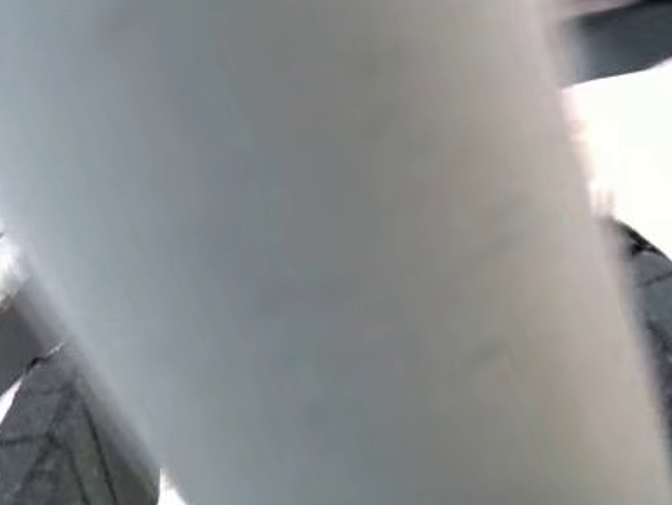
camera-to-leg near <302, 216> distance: 45 millimetres
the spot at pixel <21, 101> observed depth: 43 millimetres
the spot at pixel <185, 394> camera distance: 51 millimetres
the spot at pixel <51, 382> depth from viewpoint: 74 millimetres
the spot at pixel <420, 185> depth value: 47 millimetres
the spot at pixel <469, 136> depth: 48 millimetres
